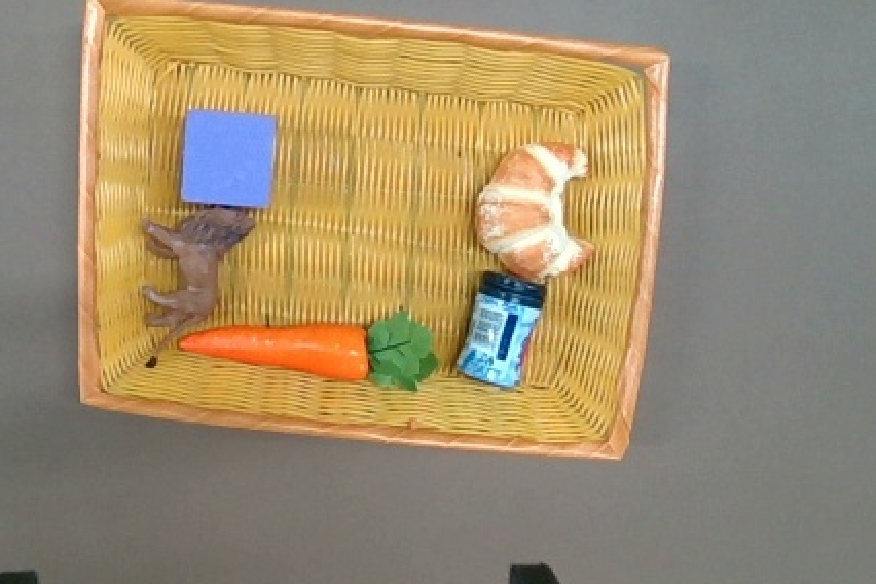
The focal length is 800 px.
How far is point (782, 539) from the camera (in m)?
0.636
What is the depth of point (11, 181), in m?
0.605
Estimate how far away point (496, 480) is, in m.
0.630
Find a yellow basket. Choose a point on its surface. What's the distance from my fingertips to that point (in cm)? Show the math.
Where the fingertips would meet: pixel (278, 578), depth ≈ 16.4 cm
Yellow basket: pixel (397, 112), depth ≈ 59.1 cm
Forward = object depth - fingertip depth = 59.1 - 16.4 = 42.7 cm
Right of the fingertips ≈ 6.0 cm
Down from the fingertips ≈ -19.1 cm
Distance = sqrt(forward^2 + right^2 + down^2) = sqrt(42.7^2 + 6.0^2 + (-19.1)^2) = 47.2 cm
